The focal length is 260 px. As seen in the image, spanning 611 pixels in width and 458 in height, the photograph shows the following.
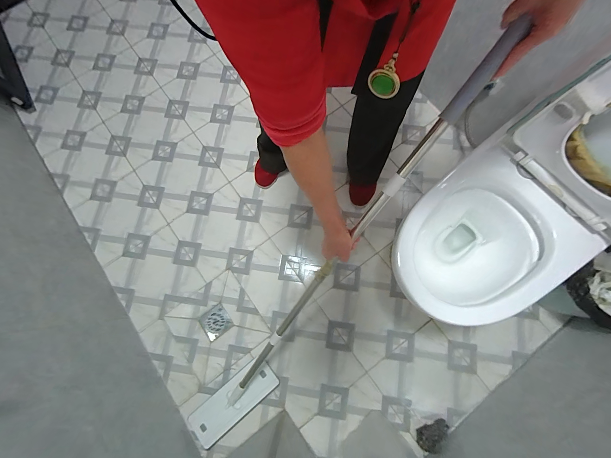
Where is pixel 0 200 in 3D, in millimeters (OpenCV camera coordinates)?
(-959, -88, 816)

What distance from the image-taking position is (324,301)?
3.170 feet

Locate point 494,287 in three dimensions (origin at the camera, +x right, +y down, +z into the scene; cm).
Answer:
(50.7, 15.6, 69.6)

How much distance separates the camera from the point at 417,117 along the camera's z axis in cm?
111.8

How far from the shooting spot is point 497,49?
1.236 ft

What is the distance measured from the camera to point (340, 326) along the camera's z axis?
94.7 centimetres

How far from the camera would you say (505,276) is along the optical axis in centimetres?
69.1

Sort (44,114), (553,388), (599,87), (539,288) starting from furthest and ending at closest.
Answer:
(44,114), (553,388), (539,288), (599,87)

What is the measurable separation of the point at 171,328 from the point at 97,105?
3.558 ft

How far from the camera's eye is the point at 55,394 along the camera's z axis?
1.994 ft

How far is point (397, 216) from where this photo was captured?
103.4cm

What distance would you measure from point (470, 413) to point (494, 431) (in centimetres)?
8.1

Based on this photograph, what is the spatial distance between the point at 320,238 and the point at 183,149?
28.50 inches

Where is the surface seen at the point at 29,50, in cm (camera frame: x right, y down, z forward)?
(-136.1, -88.3, 128.1)

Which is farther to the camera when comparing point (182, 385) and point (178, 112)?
point (178, 112)

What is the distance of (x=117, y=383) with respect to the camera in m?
0.764

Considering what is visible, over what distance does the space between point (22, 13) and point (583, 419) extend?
2.772 metres

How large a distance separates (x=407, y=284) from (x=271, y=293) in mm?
536

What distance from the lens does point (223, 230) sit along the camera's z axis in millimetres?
1053

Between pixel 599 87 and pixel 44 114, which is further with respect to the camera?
pixel 44 114

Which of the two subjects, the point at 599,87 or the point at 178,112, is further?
the point at 178,112

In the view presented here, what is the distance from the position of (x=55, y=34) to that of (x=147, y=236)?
47.96 inches

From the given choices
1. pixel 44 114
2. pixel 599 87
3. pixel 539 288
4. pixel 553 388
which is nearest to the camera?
pixel 599 87
